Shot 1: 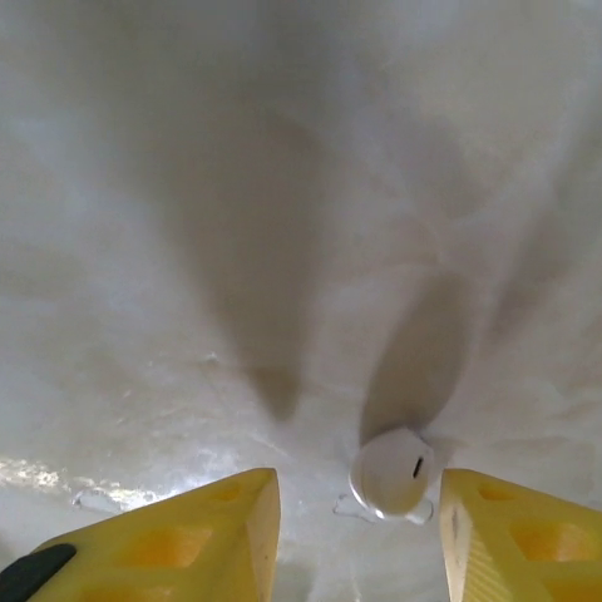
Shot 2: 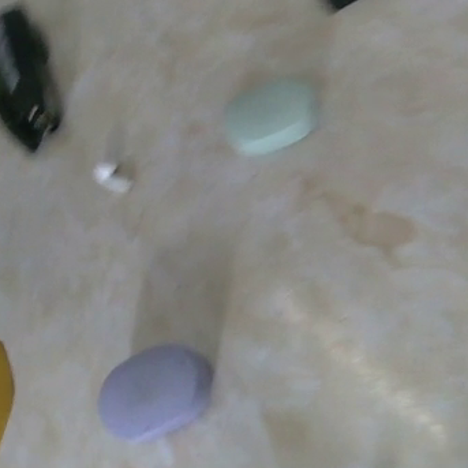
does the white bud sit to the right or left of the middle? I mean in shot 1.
right
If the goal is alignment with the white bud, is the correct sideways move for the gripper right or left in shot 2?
left
